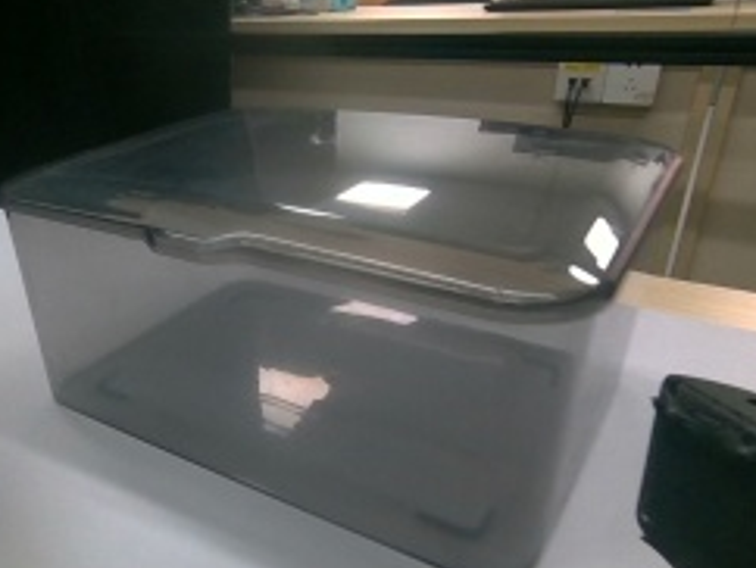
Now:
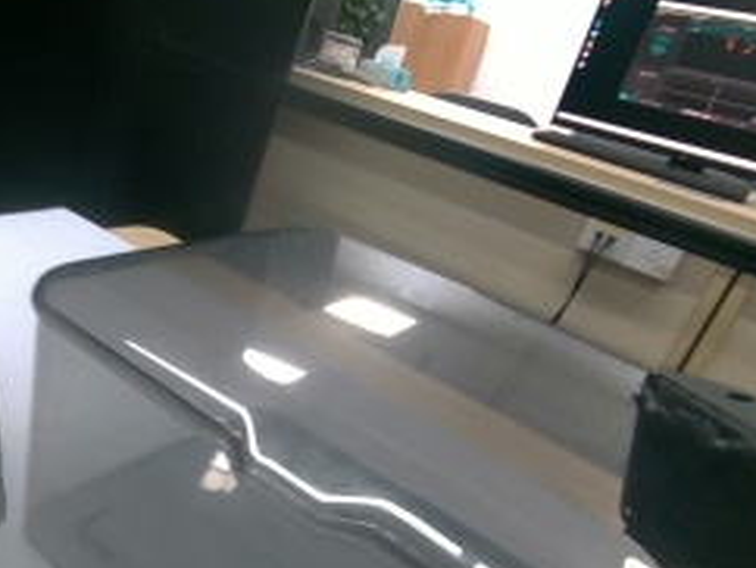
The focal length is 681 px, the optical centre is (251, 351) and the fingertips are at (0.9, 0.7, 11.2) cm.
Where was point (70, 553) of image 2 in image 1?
[94, 403]
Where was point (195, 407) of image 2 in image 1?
[120, 221]
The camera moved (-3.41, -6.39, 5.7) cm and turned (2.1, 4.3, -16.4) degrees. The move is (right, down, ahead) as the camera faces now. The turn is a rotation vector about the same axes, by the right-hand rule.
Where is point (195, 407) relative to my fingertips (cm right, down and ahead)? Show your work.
Same point in image 1: (120, 221)
Lens distortion: small
Corrected for the turn = (120, 221) rotated by (-2.1, -4.3, 16.4) degrees = (107, 205)
Disparity in y = 205 - 407 = -202 px
Pixels from centre = 205 - 351 = -146 px
Depth = (focal length · move down - pixels from centre · move ahead) / disparity = (681 · (-6.39) - (-146) · 5.7) / (-202) = (-4351.59 - (-832.2)) / (-202) = -3519.39 / (-202) = 17.4 cm
Right of the camera = (x - centre x) · depth / focal length = (195 - 251) · 17.4 / 681 = -1.4 cm
Down from the camera = (y - centre y) · depth / focal length = (407 - 351) · 17.4 / 681 = 1.4 cm
From the fingertips = (right, down, depth) - fingertips = (-1.4, 1.4, 17.4) - (0.9, 0.7, 11.2) = (-2.3, 0.7, 6.2) cm
Would closing now pinch that exact spot? no
